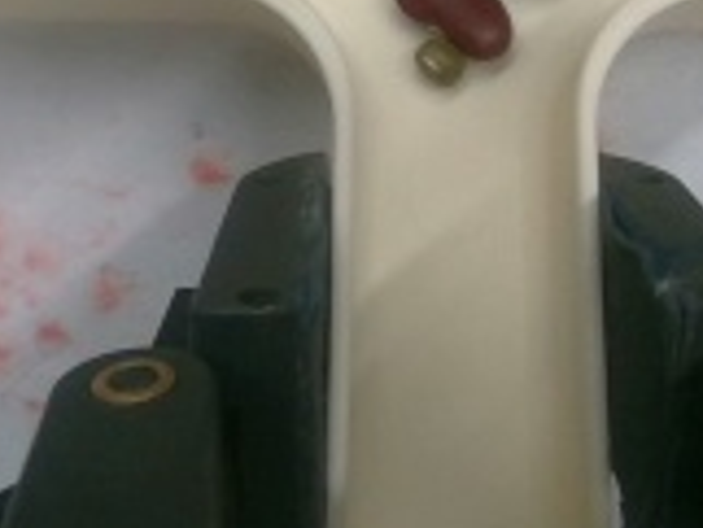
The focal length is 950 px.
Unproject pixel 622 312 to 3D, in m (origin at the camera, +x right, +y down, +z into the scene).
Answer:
(0.024, 0.004, 0.084)

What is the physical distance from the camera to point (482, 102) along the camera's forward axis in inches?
4.06

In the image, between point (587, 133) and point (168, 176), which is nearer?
point (587, 133)

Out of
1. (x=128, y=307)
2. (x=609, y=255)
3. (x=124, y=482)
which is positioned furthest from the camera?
(x=128, y=307)

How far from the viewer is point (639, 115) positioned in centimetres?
10.7

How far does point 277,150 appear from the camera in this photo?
109 millimetres

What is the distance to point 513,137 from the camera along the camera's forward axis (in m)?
0.10

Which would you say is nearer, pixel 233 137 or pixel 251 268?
pixel 251 268

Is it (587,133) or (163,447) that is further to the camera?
(587,133)

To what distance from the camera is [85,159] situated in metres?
0.11

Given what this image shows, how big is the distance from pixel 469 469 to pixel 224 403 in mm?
36

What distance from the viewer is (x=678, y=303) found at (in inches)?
2.86

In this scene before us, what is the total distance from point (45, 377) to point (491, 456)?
2.06 inches

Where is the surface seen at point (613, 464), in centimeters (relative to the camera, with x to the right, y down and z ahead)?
(2.5, 1.9, 8.7)

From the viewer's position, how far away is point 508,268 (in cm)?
10.3

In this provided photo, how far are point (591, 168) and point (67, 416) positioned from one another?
55 millimetres

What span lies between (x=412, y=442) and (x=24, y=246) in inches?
2.01

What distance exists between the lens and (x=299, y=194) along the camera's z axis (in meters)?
0.09

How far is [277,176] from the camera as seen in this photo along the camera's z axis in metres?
0.10

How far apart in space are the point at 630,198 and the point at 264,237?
3.5cm

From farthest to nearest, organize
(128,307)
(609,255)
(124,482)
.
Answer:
(128,307) → (609,255) → (124,482)

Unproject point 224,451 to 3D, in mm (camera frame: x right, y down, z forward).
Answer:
(-9, 14, 70)

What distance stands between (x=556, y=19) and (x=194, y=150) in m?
0.04
